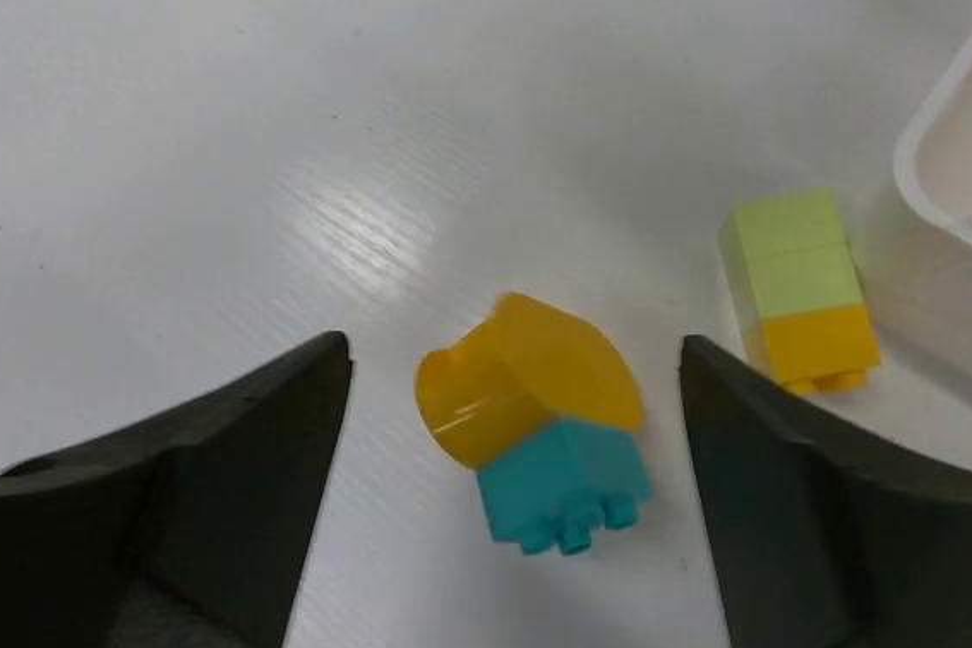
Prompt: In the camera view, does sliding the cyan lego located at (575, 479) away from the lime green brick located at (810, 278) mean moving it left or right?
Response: left

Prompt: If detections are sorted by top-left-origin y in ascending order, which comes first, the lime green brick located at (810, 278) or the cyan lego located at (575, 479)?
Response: the lime green brick

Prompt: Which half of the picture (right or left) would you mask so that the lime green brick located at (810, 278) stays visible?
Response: left

